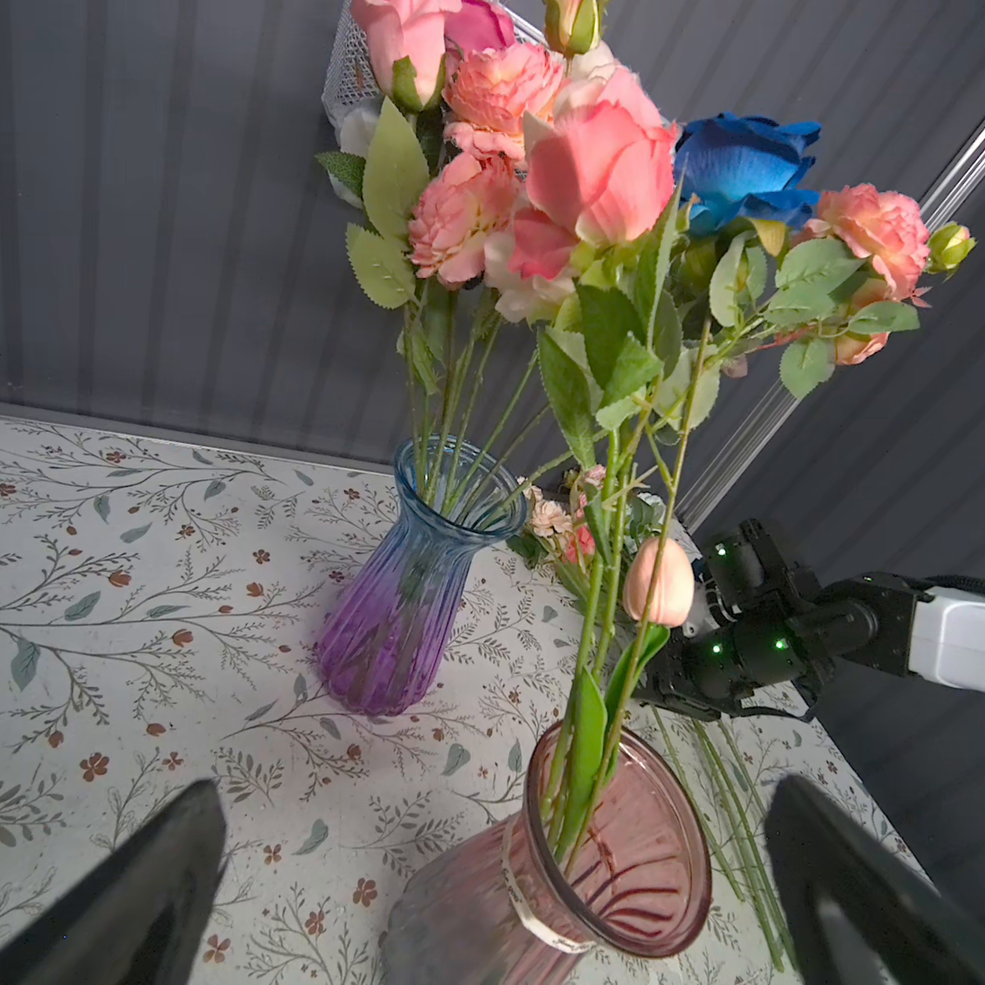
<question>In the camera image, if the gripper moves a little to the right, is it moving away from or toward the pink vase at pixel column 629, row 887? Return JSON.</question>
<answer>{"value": "toward"}</answer>
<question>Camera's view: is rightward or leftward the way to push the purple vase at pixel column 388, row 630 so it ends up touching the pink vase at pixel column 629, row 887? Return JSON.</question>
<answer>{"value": "rightward"}</answer>
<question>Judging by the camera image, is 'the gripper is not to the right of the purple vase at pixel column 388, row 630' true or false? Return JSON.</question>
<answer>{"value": "false"}</answer>
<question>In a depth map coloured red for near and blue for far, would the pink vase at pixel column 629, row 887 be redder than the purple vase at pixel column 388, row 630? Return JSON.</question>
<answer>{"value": "yes"}</answer>
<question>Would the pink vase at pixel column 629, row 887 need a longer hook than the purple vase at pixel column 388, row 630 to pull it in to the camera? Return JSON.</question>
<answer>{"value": "no"}</answer>
